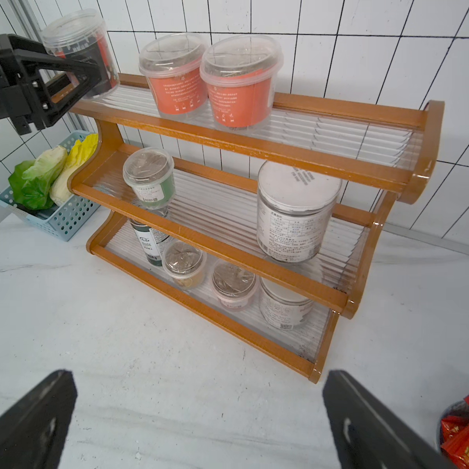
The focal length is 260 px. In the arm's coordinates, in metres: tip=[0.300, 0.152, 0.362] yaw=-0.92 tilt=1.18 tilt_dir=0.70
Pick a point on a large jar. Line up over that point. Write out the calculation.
Large jar: pixel (296, 194)
Where the gripper would land: (231, 454)
Gap right in the image ≈ 0.088 m
Gap up in the image ≈ 0.180 m
Image right, in the arm's axes = (cos(yaw), sin(yaw)) = (cos(-0.92), sin(-0.92)) = (0.606, -0.796)
Image up, in the arm's axes = (-sin(yaw), cos(yaw)) = (0.796, 0.606)
Move = gap right * image right + gap up * image up = 0.088 * (0.606, -0.796) + 0.180 * (0.796, 0.606) = (0.197, 0.039) m
New position = tip + move = (0.300, 0.152) + (0.197, 0.039) = (0.497, 0.191) m
Distance to move = sqrt(0.197^2 + 0.039^2) = 0.201 m
Lined up already (within 0.02 m)? 0.201 >= 0.02, so no
